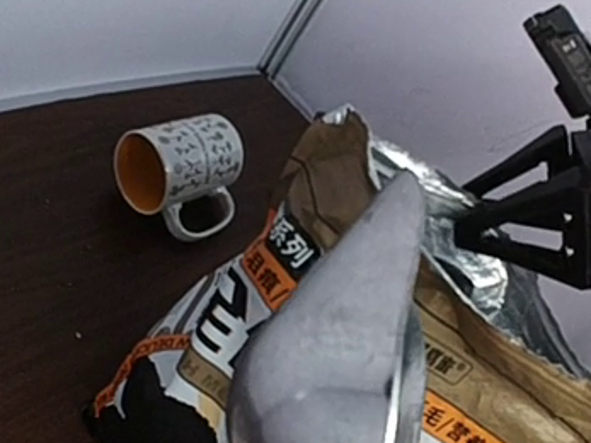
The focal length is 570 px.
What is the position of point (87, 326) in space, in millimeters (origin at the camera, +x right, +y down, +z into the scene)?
(-184, 89, 478)

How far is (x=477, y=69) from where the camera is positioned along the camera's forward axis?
769 mm

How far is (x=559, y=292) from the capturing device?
77.5 centimetres

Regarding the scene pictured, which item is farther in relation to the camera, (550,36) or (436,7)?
(436,7)

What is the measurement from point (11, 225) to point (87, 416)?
20.3 cm

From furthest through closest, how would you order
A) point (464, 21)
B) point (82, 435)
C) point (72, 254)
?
point (464, 21) → point (72, 254) → point (82, 435)

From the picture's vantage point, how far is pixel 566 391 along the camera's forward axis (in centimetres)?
24.3

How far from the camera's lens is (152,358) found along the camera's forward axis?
1.085ft

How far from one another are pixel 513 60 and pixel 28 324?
673mm

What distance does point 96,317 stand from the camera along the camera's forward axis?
488 mm

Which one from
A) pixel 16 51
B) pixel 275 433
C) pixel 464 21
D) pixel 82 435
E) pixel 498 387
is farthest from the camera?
pixel 464 21

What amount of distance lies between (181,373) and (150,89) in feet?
1.81

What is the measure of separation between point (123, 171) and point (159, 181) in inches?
1.66

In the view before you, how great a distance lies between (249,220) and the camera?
673 millimetres

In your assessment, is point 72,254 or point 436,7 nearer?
point 72,254

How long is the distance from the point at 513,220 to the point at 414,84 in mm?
597

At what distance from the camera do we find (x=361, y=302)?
10.3 cm

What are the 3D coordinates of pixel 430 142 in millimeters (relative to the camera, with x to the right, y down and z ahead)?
(201, -120, 842)

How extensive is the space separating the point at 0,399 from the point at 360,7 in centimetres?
73.6

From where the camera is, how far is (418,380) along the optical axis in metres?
0.10

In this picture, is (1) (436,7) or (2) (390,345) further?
(1) (436,7)

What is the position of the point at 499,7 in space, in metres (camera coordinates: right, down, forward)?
(0.275, -0.300, 0.722)

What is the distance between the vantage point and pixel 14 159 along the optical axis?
1.841ft
